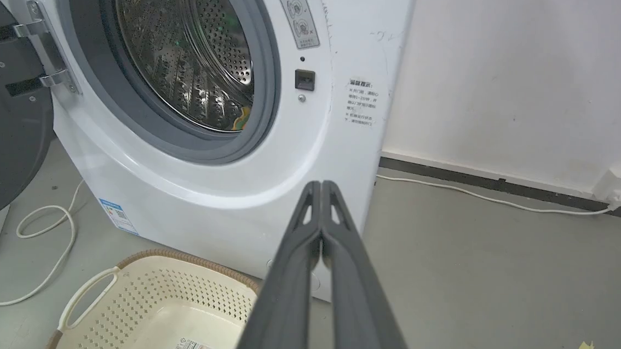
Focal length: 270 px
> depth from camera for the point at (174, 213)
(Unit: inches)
21.3 in
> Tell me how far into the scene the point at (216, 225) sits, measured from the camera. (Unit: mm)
511 mm
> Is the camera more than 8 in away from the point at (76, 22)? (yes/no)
Yes
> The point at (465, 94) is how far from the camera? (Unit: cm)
72.2 cm
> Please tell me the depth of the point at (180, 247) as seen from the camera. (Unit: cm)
63.5 cm
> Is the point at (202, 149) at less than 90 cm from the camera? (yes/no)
Yes
